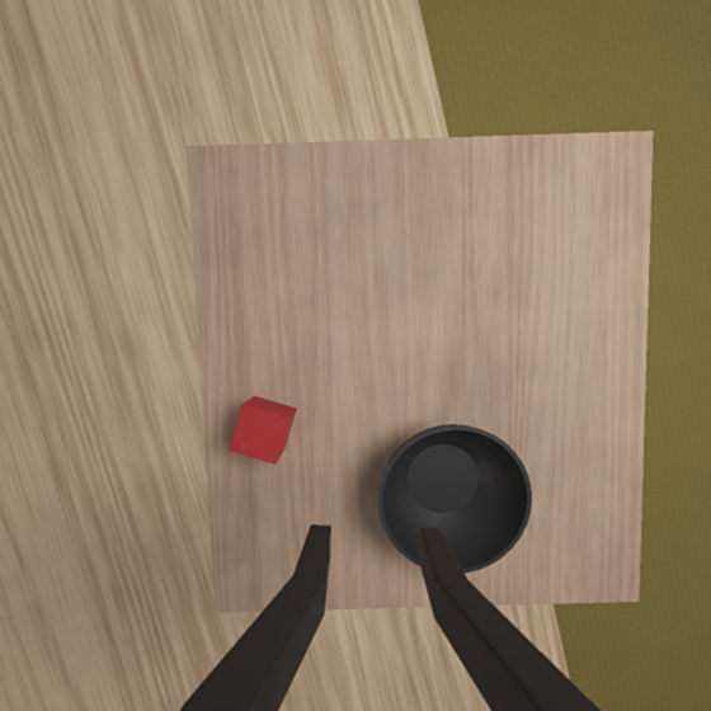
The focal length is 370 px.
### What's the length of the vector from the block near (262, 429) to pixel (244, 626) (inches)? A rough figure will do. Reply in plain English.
The block near (262, 429) and pixel (244, 626) are 7 inches apart.

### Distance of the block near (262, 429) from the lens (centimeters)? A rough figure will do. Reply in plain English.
The distance from the camera to the block near (262, 429) is 24 centimeters.

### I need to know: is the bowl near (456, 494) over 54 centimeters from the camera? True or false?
false

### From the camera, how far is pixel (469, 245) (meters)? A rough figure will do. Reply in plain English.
The distance between the lens and pixel (469, 245) is 0.27 meters.

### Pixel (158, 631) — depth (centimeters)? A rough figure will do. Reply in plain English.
Pixel (158, 631) is at a depth of 29 centimeters.

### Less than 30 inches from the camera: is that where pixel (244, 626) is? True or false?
true

